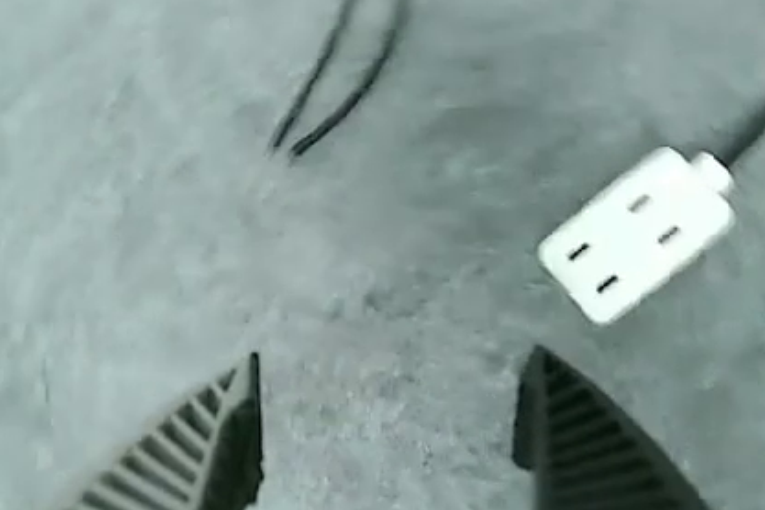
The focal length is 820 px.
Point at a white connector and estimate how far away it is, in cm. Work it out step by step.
Position in the image: (654, 221)
Edge pixels: (567, 292), (719, 165)
Apparent size = √((719 − 567)² + (292 − 165)²) = 198 px
True size ≈ 6.0 cm
Depth = focal length × true size / apparent size = 820 × 6.0 / 198 = 24.8 cm
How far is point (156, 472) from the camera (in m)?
0.10
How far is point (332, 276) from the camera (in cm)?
27.5
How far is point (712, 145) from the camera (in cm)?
25.4
